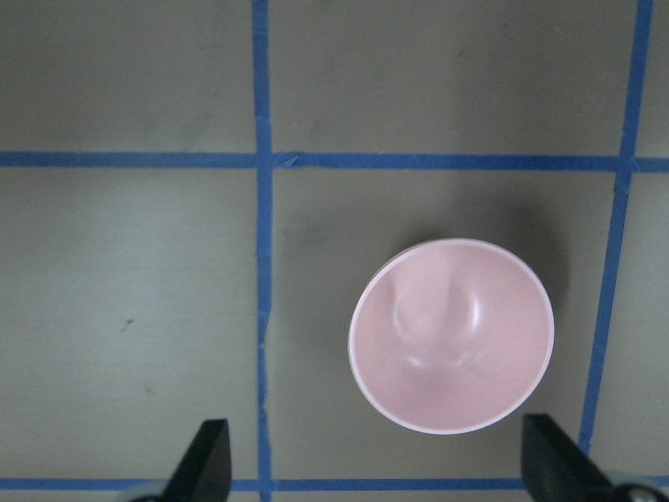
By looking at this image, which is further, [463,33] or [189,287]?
[189,287]

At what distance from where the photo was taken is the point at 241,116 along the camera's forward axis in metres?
0.30

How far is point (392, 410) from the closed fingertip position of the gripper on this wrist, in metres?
0.14

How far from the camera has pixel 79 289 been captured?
32.5 centimetres

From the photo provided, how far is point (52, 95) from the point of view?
0.30 meters

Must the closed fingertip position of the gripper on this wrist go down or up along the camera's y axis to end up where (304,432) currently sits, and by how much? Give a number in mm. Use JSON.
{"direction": "down", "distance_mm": 72}

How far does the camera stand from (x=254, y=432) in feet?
1.15

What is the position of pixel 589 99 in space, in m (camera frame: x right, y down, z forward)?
(0.158, -0.096, 0.302)

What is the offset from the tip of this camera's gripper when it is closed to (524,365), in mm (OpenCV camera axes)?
(103, 11, 135)

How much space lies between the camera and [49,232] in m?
0.32

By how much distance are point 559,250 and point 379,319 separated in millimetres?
129

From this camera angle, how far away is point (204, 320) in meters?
0.33

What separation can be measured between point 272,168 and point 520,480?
0.29 meters

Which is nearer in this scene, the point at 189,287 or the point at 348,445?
the point at 189,287

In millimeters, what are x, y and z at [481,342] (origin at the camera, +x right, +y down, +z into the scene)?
(96, 60, 322)

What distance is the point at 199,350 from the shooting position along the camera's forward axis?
1.103ft

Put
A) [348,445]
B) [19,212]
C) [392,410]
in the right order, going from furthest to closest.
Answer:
[348,445], [19,212], [392,410]

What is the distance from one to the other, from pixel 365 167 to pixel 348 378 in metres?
0.15

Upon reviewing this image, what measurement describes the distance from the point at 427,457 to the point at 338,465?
0.07 metres

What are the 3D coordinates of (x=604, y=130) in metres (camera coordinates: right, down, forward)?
(0.170, -0.078, 0.307)

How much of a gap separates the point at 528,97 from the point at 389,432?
0.25 meters

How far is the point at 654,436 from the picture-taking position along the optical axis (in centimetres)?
35.6

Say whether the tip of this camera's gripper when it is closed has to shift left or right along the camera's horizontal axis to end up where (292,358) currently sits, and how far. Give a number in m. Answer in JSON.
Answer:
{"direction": "left", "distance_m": 0.043}

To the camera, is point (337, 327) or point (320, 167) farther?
point (337, 327)

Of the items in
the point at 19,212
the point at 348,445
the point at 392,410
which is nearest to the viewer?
the point at 392,410

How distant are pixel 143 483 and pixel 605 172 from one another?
39.0cm

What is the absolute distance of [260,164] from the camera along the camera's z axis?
1.013 ft
